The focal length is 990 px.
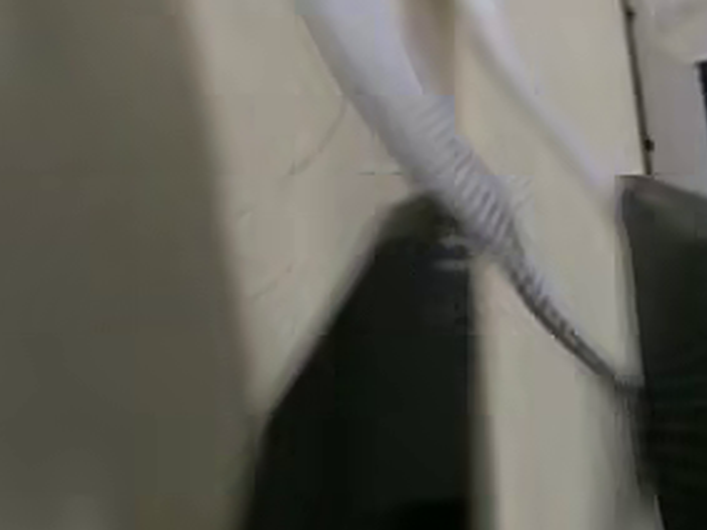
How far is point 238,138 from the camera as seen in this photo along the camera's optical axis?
9.5cm

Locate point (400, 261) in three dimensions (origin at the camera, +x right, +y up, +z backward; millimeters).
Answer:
(4, 0, -85)

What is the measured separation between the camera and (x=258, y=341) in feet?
0.314

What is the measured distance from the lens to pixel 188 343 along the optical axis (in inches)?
3.38

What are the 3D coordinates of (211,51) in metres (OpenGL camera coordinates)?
(-0.013, 0.020, -0.092)

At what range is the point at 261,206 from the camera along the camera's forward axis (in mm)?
98

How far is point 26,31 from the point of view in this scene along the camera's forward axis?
0.239ft

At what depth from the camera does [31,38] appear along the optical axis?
7.3 centimetres

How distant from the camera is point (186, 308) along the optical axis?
0.086 meters

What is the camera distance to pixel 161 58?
8.6 centimetres

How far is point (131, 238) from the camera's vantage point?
8.1 cm
